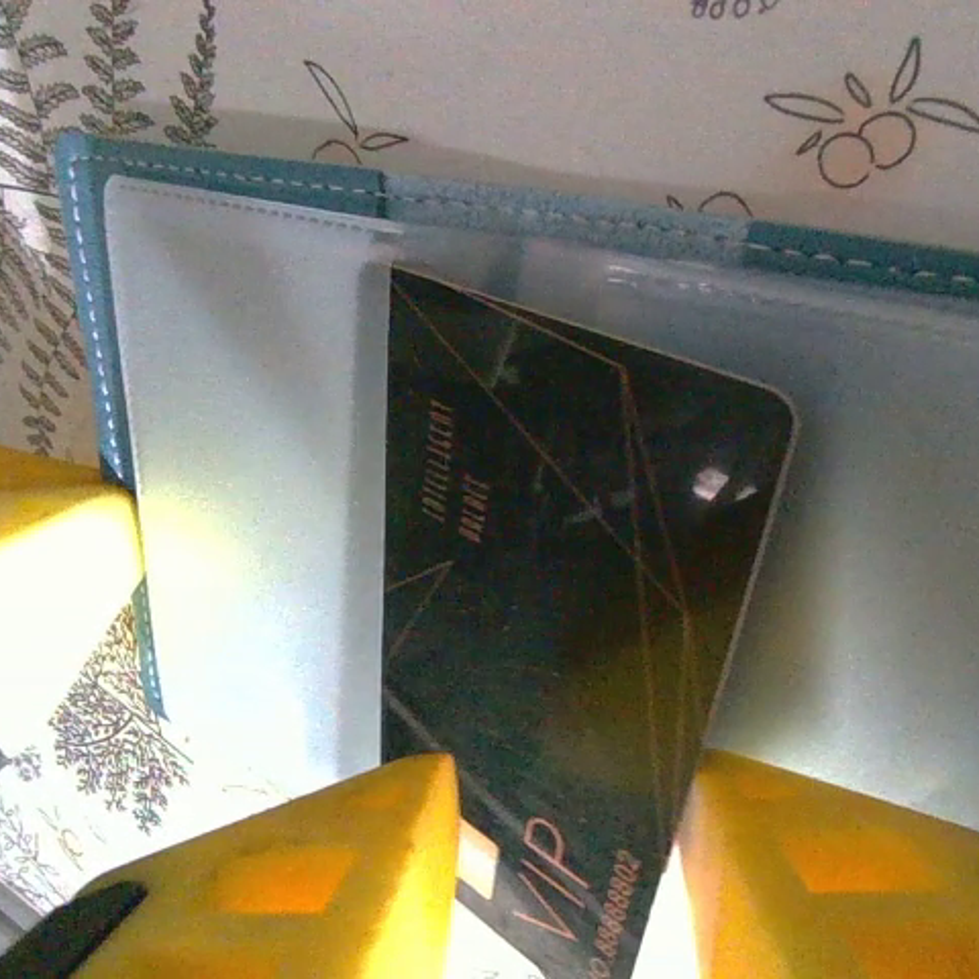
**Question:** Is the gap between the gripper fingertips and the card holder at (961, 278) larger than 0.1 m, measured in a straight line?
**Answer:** No

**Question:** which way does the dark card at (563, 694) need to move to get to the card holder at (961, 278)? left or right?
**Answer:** right

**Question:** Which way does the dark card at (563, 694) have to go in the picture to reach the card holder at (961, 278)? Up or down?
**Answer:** up

